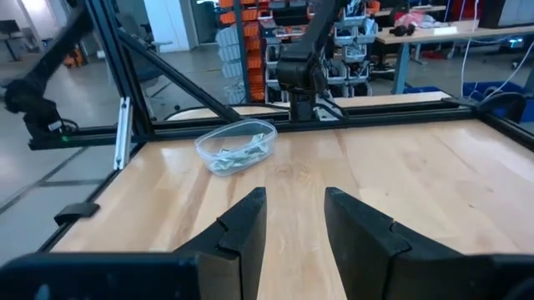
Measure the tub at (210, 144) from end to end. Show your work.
True span ≈ 14.6 cm
Endpoints: (203, 162), (275, 128)
Span in pixels = √((275 - 203)² + (162 - 128)²) = 80 px
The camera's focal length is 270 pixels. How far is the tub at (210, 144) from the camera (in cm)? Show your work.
Depth = focal length × true span / span in pixels = 270 × 14.6 / 80 = 49.3 cm
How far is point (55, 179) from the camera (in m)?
2.118
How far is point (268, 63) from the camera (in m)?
2.141
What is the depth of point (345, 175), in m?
0.433
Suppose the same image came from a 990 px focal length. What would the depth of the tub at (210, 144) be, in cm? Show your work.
Depth = focal length × true span / span in pixels = 990 × 14.6 / 80 = 180.7 cm
